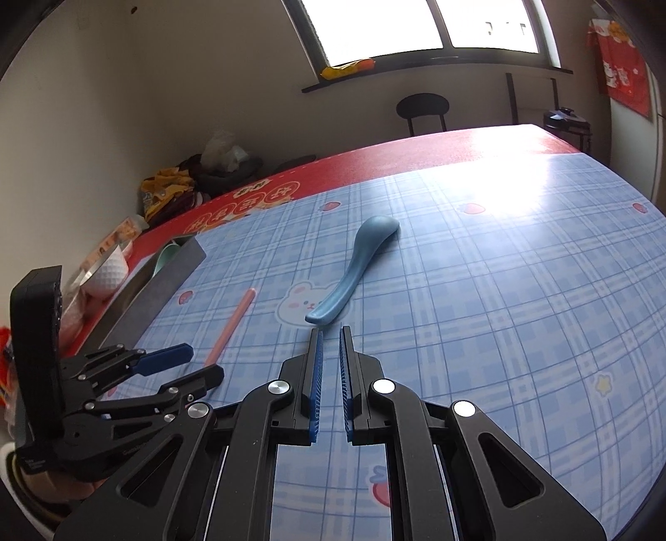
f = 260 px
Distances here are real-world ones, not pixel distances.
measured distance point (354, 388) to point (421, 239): 177 millimetres
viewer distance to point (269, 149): 1178 millimetres
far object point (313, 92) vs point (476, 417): point (313, 92)
